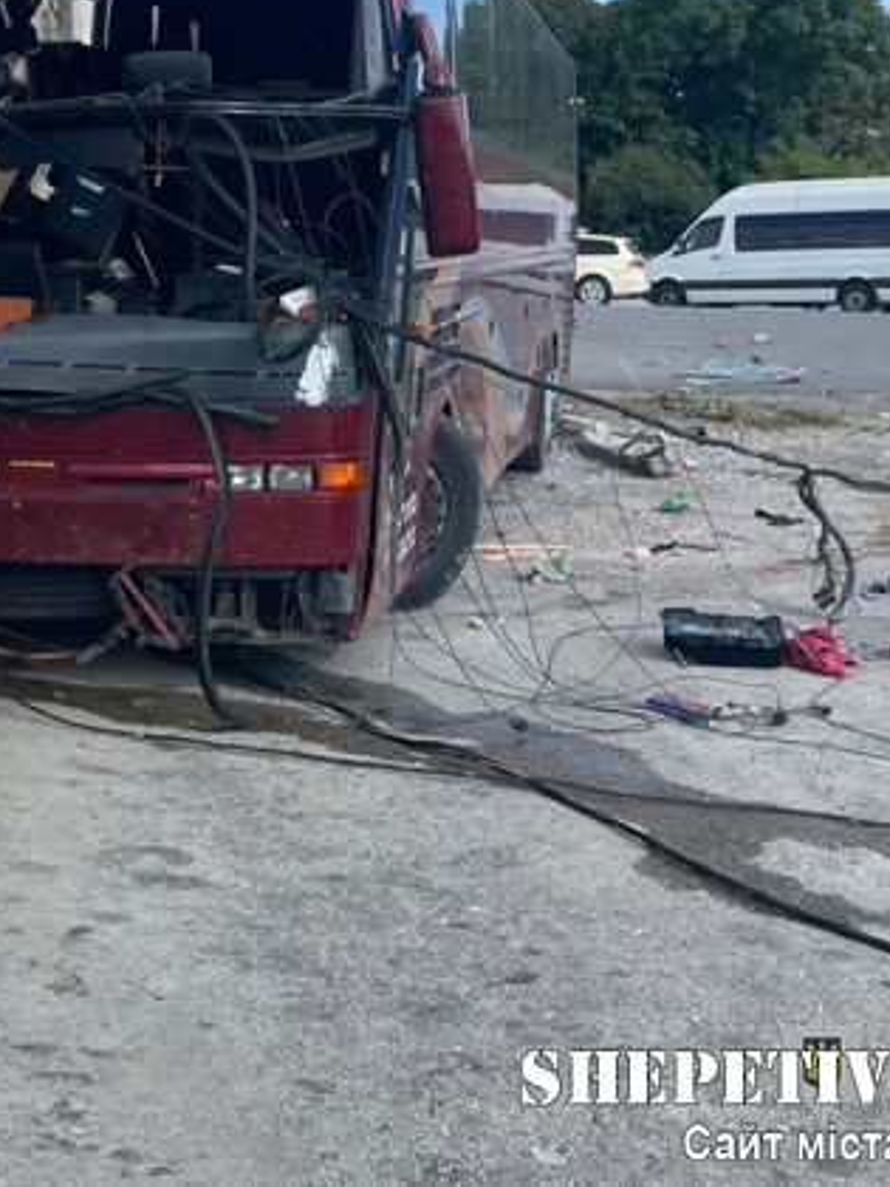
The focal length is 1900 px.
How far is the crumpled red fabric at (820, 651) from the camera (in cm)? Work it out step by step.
Edges: (784, 662), (856, 662)
Real size: about 29.4 cm
Apparent size = 856 - 784 = 72 px
Distance from the camera = focal length * real size / apparent size = 1900 * 29.4 / 72 = 775.8 cm
